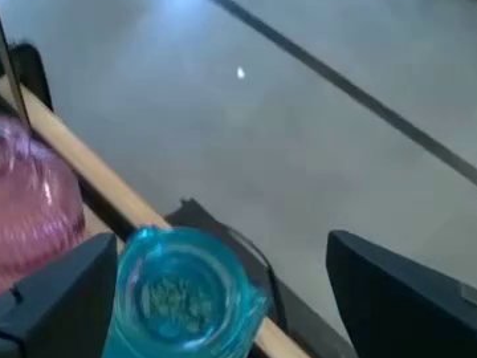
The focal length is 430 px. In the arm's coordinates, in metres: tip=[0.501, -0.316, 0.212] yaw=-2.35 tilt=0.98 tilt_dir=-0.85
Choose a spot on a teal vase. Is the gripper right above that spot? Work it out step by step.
Teal vase: pixel (178, 301)
Where the gripper would land: (207, 302)
Offset right in the picture ≈ -0.010 m
Offset up in the picture ≈ 0.000 m
Picture right, in the arm's axes = (cos(yaw), sin(yaw)) = (cos(-2.35), sin(-2.35)) = (-0.703, -0.711)
Picture up, in the arm's axes = (-sin(yaw), cos(yaw)) = (0.711, -0.703)
Move = offset right * picture right + offset up * picture up = -0.010 * (-0.703, -0.711) + 0.000 * (0.711, -0.703) = (0.007, 0.007) m
Goal = tip + move = (0.501, -0.316) + (0.007, 0.007) = (0.508, -0.309) m
Distance to move = sqrt(0.007^2 + 0.007^2) = 0.010 m
Lined up (within 0.02 m)? 0.010 < 0.02, so yes
